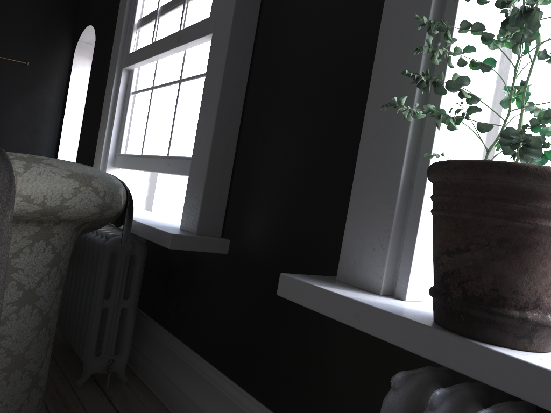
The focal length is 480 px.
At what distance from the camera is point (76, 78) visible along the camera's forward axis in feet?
17.5

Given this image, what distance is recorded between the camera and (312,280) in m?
1.36

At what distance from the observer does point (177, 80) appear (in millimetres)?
2846

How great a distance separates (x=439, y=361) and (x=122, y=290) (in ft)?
6.43

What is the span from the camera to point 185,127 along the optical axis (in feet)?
8.81

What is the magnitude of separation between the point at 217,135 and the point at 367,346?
119cm

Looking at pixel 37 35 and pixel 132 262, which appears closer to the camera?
pixel 132 262

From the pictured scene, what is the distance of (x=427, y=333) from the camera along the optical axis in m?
0.99

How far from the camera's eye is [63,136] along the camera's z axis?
533 cm

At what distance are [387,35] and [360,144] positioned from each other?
0.32 meters

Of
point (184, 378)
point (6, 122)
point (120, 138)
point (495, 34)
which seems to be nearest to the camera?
point (495, 34)

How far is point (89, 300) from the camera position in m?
2.54

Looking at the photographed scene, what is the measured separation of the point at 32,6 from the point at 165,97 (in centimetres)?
322

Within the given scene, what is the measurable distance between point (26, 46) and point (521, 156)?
18.1 feet

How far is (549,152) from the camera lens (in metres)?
1.03

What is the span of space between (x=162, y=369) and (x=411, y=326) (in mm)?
1874

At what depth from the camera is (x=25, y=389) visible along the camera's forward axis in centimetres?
176

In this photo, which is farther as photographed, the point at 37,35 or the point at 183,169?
the point at 37,35

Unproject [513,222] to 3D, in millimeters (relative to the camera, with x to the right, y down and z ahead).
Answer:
(433, 12, 867)

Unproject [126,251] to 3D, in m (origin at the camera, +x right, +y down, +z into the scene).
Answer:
(-0.78, 0.19, 2.50)

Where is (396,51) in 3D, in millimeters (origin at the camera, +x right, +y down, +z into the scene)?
(345, -469, 1363)

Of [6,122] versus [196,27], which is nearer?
[196,27]

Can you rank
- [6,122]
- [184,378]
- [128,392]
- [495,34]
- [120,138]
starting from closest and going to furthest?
1. [495,34]
2. [184,378]
3. [128,392]
4. [120,138]
5. [6,122]
